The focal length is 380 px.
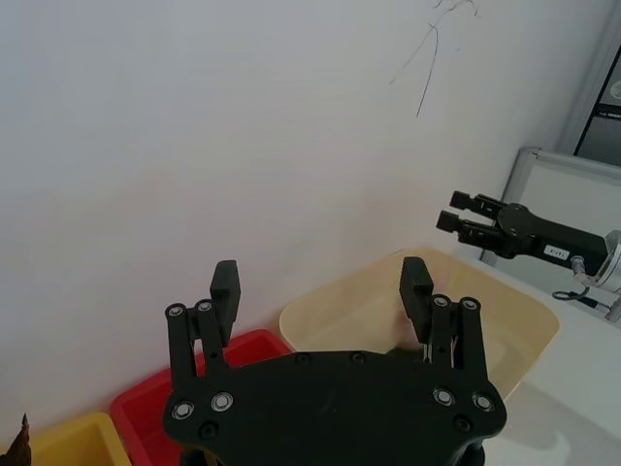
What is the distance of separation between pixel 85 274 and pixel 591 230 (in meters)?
0.872

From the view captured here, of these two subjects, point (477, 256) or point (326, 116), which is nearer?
point (326, 116)

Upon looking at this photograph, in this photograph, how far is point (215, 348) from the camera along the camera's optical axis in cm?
13.9

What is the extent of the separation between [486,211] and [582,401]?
32.0 cm

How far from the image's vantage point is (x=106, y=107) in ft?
0.840

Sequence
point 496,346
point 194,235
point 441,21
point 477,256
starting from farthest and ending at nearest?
point 477,256, point 496,346, point 441,21, point 194,235

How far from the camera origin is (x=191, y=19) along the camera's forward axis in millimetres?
267

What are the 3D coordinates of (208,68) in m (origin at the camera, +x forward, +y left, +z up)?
(0.290, 0.079, 0.121)

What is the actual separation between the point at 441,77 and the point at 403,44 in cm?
10.3

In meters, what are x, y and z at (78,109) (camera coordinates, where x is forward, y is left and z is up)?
(0.246, 0.152, 0.076)

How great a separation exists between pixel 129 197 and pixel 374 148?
287mm

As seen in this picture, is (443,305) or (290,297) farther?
(290,297)

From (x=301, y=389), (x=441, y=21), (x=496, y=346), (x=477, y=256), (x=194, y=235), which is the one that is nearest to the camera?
(x=301, y=389)

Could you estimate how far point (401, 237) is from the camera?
24.22 inches

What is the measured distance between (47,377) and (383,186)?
417 mm

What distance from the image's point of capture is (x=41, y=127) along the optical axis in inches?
9.32

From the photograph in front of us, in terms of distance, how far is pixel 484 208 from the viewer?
1.364 ft

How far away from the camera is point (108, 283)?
0.311 metres

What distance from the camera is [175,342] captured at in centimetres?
14.0

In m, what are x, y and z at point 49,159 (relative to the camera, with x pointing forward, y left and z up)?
(0.247, 0.171, 0.044)

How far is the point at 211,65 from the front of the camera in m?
0.290

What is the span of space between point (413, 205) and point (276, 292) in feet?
0.880

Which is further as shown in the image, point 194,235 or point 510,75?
point 510,75
